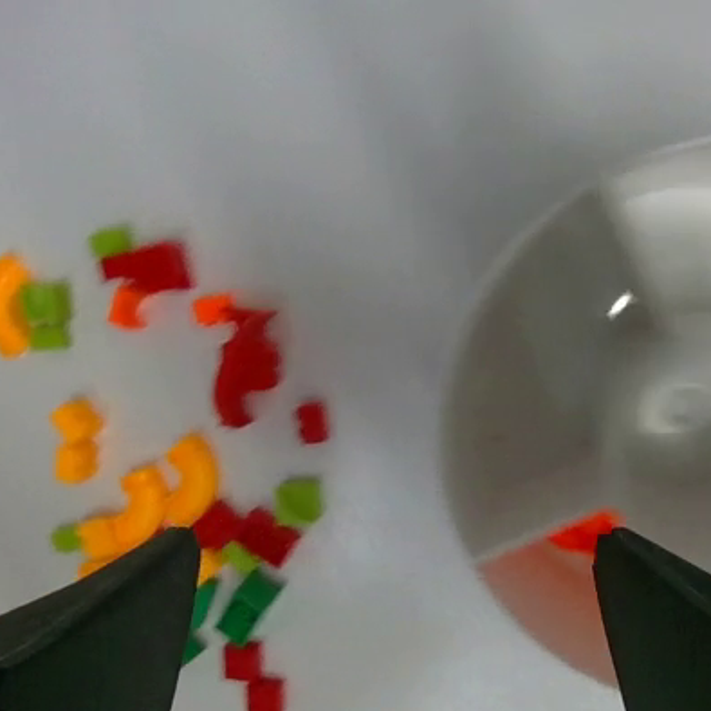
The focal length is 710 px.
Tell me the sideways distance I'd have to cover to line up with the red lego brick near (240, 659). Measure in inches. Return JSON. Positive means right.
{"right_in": -2.9}
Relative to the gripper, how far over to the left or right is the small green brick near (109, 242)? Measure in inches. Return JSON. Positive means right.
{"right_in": -4.7}
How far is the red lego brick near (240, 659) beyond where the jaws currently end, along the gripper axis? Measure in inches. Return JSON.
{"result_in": 2.2}
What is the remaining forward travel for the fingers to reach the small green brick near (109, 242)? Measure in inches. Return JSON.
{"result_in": 6.8}
